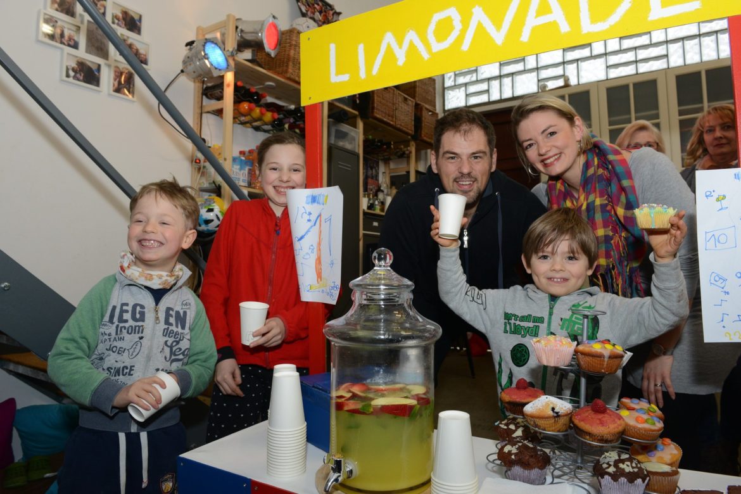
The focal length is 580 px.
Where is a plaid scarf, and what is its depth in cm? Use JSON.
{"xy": [607, 218], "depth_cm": 154.9}
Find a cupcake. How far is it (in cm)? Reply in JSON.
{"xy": [598, 424], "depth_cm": 87.2}
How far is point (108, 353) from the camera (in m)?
1.39
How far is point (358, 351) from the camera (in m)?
0.92
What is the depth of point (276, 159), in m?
1.70
